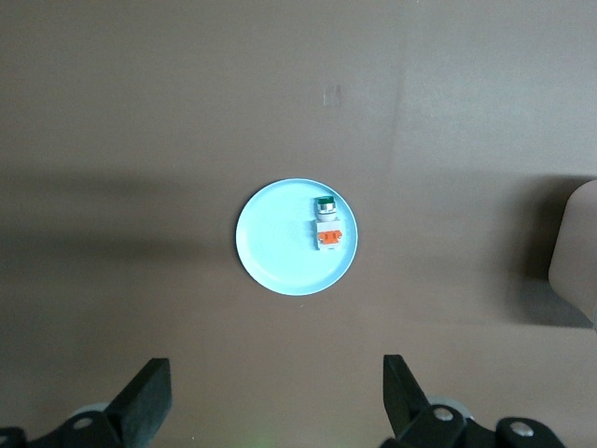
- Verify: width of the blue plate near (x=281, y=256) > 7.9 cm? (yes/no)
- Yes
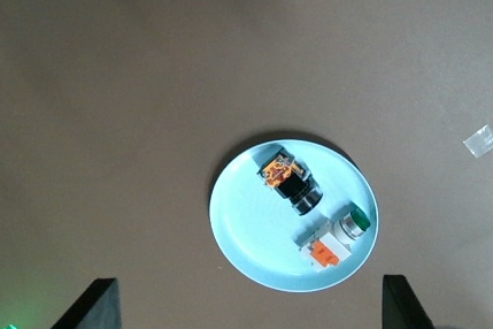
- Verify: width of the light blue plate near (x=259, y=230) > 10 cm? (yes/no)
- Yes
